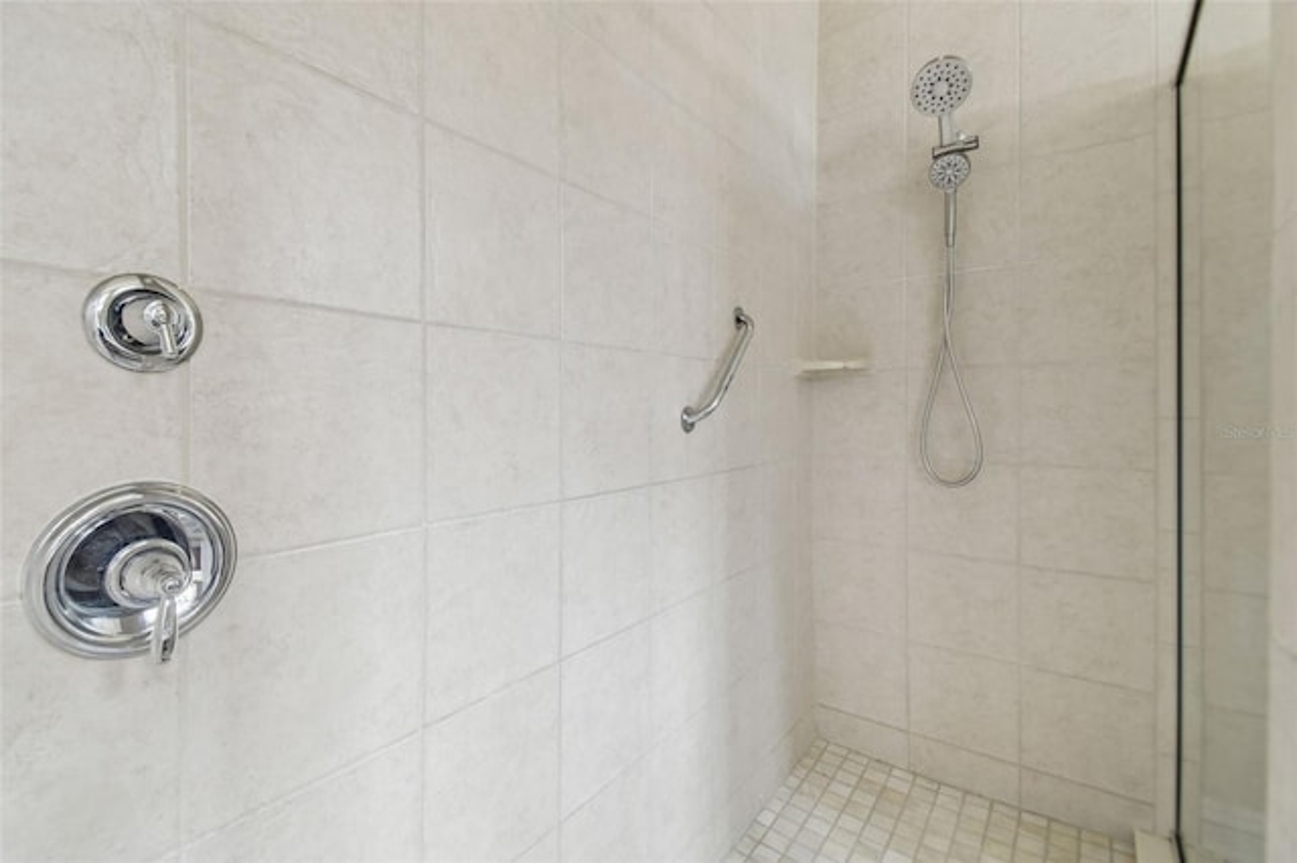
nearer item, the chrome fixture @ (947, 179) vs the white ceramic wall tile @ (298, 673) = white ceramic wall tile
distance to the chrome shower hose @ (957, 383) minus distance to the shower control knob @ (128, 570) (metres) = 1.014
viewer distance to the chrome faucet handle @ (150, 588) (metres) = 0.597
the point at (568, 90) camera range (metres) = 0.998
